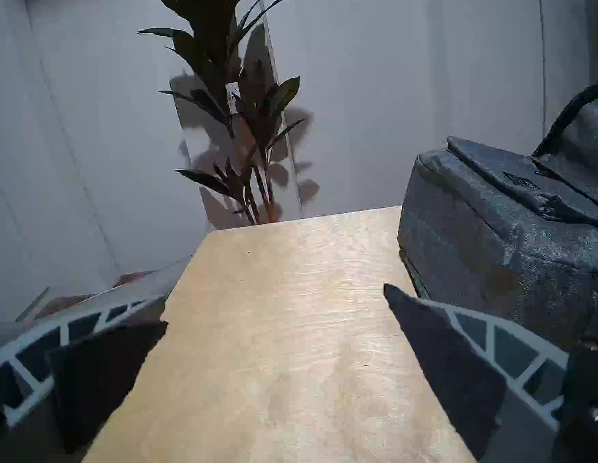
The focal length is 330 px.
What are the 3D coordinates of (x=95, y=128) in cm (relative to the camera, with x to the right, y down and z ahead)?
(-114.9, -57.2, 171.3)

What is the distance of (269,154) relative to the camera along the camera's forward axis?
1.611 m

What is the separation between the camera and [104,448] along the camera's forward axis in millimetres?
288

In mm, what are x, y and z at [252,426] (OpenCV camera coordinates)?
(-42, 182, 302)

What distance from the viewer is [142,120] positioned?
169.8 cm

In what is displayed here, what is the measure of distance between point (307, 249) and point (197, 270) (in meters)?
0.194

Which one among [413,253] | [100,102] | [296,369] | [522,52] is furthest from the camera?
[100,102]

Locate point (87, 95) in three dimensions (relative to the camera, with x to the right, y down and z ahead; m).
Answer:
(-1.161, -0.738, 1.628)

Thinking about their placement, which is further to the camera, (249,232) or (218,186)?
(218,186)

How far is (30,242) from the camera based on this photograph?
1.835 meters

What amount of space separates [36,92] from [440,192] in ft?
6.797

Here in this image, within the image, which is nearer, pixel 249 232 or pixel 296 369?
pixel 296 369

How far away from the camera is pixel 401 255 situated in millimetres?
497

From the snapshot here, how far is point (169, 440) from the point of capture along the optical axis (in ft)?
0.968

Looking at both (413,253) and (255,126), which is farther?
(255,126)

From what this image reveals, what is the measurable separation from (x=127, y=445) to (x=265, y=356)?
6.55 inches

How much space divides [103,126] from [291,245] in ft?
5.494

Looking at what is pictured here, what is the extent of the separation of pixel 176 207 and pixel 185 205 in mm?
57

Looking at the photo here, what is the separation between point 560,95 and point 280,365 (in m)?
2.136

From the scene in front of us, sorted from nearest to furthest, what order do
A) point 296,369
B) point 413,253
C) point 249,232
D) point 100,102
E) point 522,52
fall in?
point 296,369 < point 413,253 < point 249,232 < point 522,52 < point 100,102

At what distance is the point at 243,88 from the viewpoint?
4.479 ft

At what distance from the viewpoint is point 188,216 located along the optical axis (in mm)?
1961

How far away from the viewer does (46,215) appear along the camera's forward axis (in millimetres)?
1769
